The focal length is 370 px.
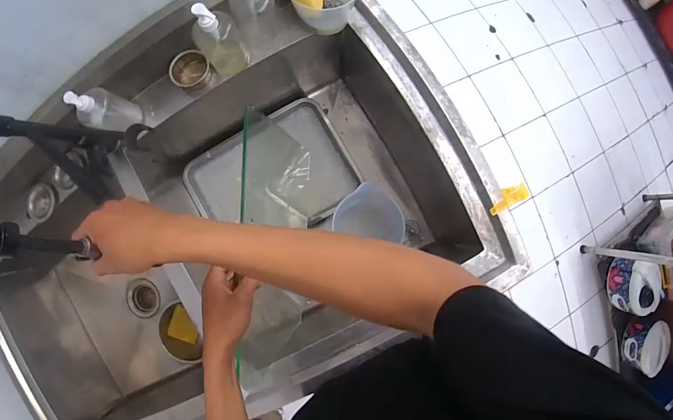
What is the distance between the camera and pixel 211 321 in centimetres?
39.9

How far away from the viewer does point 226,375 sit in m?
0.386

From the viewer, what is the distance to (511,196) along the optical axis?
0.641m

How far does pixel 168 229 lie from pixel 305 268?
0.408ft

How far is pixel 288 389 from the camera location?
65.1 cm

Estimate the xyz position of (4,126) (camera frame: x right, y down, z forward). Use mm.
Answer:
(-411, -136, 316)

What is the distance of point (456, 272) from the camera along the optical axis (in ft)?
0.927

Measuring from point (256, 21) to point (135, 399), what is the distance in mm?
1069

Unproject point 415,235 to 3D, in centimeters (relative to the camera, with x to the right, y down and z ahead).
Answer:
(21.1, 6.2, 95.2)

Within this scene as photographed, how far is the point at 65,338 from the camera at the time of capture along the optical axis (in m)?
0.780

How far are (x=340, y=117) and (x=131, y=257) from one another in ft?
2.434

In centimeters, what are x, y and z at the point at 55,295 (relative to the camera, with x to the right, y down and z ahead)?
(-83.4, 22.9, 83.2)

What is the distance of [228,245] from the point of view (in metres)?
0.298

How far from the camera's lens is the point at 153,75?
1.953 feet

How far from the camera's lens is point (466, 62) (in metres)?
1.533

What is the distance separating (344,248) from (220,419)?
0.263m
